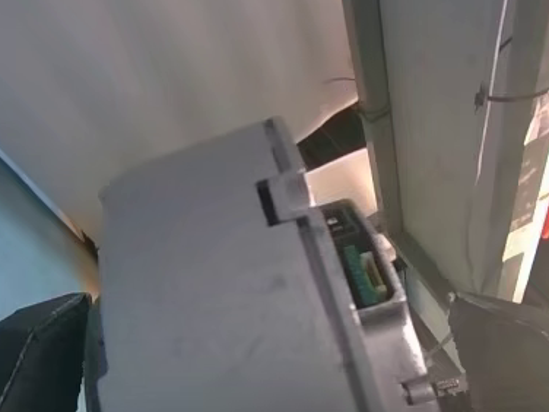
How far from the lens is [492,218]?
26.21 inches

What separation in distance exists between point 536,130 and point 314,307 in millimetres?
555

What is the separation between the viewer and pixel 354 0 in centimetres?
61.3

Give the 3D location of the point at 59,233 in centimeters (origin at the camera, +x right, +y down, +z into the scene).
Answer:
(-30.6, 3.8, 78.7)

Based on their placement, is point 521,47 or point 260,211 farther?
point 521,47

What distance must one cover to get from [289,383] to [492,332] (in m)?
0.039

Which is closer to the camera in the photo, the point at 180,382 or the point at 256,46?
the point at 180,382

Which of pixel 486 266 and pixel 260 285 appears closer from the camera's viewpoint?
pixel 260 285

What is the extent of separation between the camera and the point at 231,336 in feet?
0.242

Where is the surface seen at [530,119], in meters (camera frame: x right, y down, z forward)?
(0.229, -0.077, 0.553)

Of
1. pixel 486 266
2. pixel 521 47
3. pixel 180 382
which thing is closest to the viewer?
pixel 180 382

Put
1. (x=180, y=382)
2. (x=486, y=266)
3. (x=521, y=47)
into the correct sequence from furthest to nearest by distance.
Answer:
(x=486, y=266) > (x=521, y=47) > (x=180, y=382)

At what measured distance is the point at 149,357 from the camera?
0.073 meters

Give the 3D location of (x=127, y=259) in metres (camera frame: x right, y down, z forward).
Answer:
(-0.022, 0.008, 0.083)

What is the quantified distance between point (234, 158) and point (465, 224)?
0.671 metres

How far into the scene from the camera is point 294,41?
33.79 inches

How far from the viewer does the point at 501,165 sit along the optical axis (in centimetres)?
59.5

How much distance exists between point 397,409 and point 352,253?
2.3cm

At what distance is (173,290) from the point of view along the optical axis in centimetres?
7.8

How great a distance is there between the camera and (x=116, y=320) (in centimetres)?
7.7

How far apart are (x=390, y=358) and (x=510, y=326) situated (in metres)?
0.025

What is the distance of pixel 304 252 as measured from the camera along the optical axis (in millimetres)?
79

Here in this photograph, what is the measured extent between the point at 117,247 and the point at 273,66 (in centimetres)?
80.9
